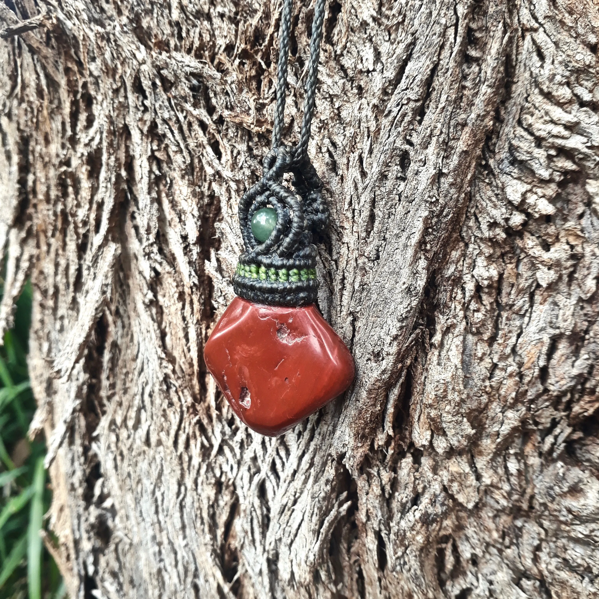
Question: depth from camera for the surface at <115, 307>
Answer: Approximately 17.7 centimetres.

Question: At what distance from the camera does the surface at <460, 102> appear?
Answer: Roughly 12.3 centimetres from the viewpoint.

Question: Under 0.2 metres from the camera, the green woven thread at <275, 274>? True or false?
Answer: true

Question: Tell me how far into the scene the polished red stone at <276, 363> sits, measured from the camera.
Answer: The polished red stone at <276, 363> sits about 12.9 centimetres away.

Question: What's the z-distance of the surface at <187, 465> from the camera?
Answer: It's 17.0 centimetres away.

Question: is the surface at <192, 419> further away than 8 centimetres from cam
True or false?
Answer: true

